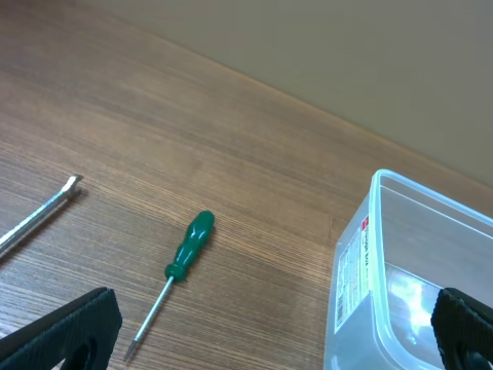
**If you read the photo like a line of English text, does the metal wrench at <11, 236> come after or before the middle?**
before

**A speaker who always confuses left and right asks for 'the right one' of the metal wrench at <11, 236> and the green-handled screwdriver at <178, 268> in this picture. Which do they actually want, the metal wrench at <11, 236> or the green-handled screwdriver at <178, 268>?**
the metal wrench

